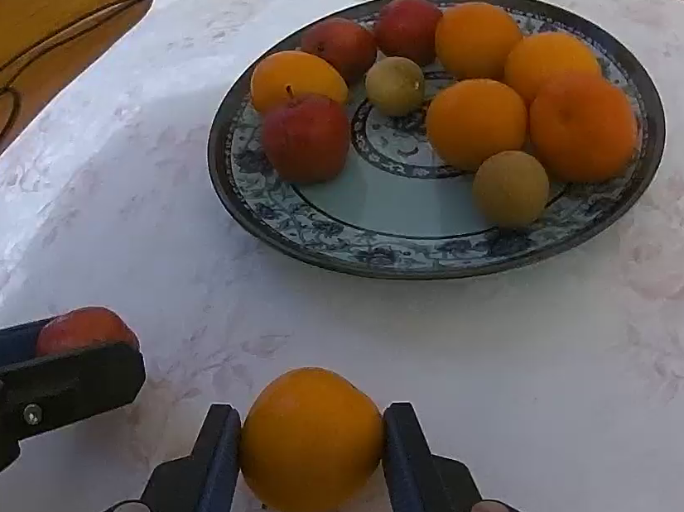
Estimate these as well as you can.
(1) If a depth map placed the red apple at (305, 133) at the distance where the orange at (310, 442) really is, would the mapped distance for the red apple be too high or too low?
Solution: too low
(2) Using the usual image convention with the origin at the top-left corner, which has a smaller row index: the red apple or the orange at (310, 442)?
Solution: the red apple
